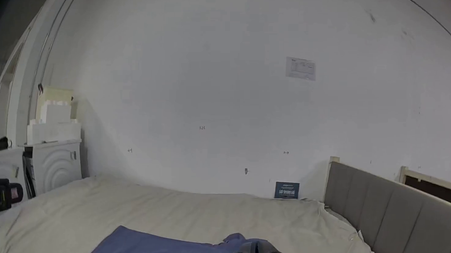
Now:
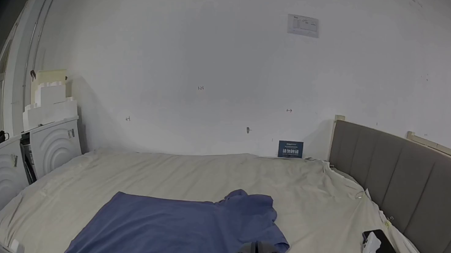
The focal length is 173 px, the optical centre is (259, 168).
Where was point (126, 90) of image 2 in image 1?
[130, 122]
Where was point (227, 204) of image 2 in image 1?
[226, 247]
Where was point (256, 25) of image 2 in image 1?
[257, 68]
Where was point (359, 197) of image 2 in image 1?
[351, 239]
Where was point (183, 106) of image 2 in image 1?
[184, 144]
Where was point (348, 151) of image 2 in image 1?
[342, 192]
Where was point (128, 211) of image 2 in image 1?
[130, 247]
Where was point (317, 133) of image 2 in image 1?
[313, 173]
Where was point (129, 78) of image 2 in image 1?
[133, 110]
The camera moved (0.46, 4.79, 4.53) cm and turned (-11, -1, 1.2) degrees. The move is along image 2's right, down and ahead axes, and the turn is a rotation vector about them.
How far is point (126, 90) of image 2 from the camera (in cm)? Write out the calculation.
In image 1: (130, 122)
Lens distortion: too large to triangulate
Depth ≈ 100.9 cm
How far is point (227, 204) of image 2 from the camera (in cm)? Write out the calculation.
In image 1: (226, 247)
Lens distortion: too large to triangulate
Depth ≈ 56.5 cm
